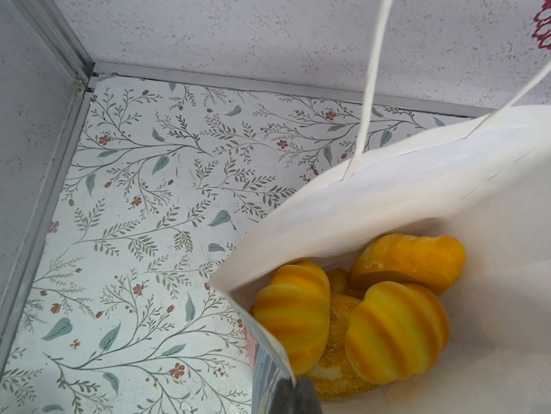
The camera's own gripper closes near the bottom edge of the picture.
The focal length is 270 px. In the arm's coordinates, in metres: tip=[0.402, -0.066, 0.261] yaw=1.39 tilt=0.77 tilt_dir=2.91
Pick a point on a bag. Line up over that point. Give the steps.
Bag: at (476, 196)
Going straight down, the gripper lands at: (281, 348)
Gap right in the picture ≈ 0.133 m
Gap up in the picture ≈ 0.103 m
Picture right, in the arm's axes = (cos(yaw), sin(yaw)) = (cos(1.39), sin(1.39)) = (0.180, 0.984)
Picture up, in the arm's axes = (-sin(yaw), cos(yaw)) = (-0.984, 0.180)
Move = gap right × picture right + gap up × picture up = 0.133 × (0.180, 0.984) + 0.103 × (-0.984, 0.180) = (-0.077, 0.149) m
Goal = tip + move = (0.402, -0.066) + (-0.077, 0.149) = (0.325, 0.083) m
Length of the move = √((-0.077)² + 0.149²) = 0.168 m
Already lined up (within 0.02 m)? 0.168 ≥ 0.02, so no
